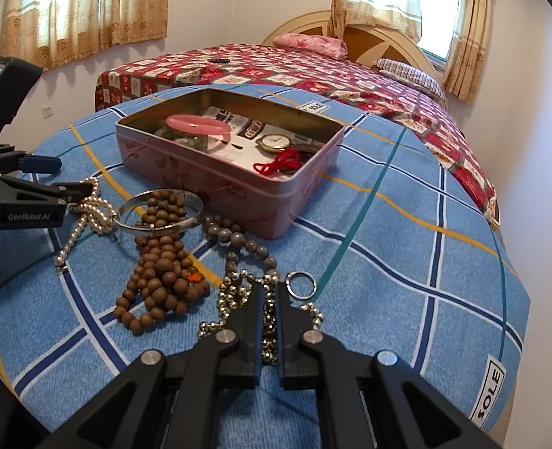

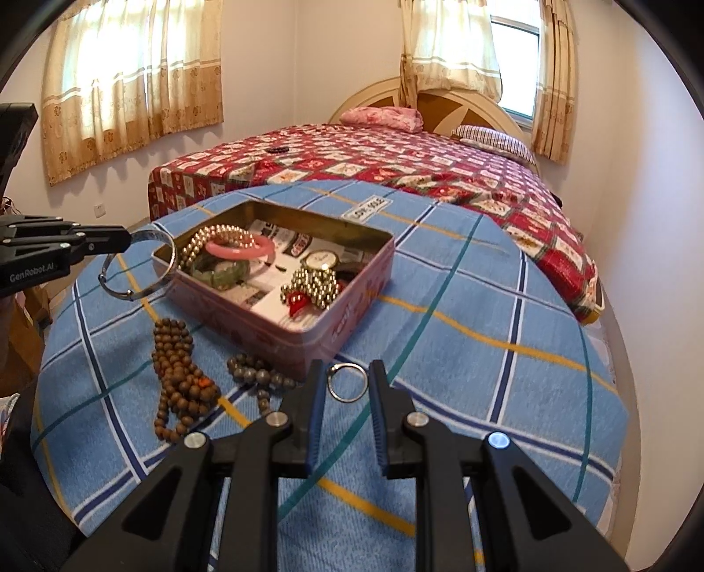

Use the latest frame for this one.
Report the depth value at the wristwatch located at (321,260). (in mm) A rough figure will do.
260 mm.
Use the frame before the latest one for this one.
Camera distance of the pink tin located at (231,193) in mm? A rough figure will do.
155 mm.
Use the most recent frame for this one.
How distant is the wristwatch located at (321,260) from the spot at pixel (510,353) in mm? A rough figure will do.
190 mm.
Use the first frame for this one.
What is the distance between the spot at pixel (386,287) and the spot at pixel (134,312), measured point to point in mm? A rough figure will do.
154 mm.
